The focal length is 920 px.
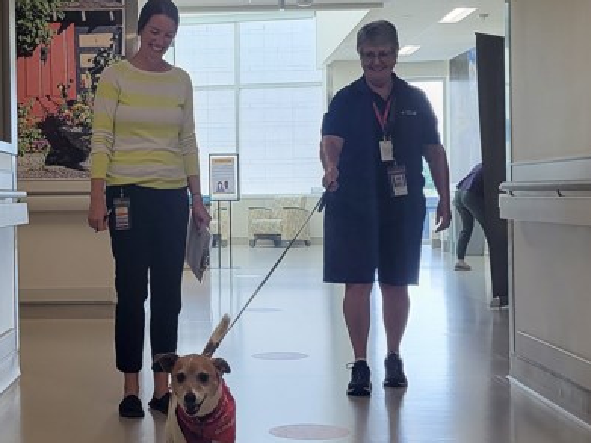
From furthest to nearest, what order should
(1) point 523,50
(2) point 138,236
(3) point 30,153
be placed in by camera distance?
1. (3) point 30,153
2. (1) point 523,50
3. (2) point 138,236

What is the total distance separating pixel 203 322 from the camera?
20.5 feet

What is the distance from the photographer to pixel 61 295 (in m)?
6.54

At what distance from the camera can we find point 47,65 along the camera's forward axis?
6587 mm

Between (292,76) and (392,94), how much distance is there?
494 inches

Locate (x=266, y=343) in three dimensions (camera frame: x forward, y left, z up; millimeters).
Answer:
(5229, 168, -693)

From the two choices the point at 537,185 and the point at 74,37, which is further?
the point at 74,37

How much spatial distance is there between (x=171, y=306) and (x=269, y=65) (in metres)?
13.2

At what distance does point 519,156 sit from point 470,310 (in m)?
2.76

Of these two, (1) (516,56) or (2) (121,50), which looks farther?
(2) (121,50)

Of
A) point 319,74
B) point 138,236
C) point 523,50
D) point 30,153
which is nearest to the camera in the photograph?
point 138,236

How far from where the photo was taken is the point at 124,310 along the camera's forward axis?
11.5 ft

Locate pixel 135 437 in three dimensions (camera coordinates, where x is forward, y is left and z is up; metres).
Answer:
(3.15, 0.55, -0.74)

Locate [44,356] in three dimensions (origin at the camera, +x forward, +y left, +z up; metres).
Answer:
(4.93, 1.37, -0.73)

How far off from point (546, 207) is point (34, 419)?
82.5 inches

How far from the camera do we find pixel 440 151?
3984 mm

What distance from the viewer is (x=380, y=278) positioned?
4.04 metres

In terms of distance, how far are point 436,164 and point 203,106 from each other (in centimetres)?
1278

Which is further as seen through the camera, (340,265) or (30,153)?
(30,153)

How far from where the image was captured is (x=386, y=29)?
156 inches

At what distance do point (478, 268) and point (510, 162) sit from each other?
6.56 m

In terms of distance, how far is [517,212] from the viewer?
12.9 ft

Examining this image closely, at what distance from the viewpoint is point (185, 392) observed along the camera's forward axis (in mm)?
2153
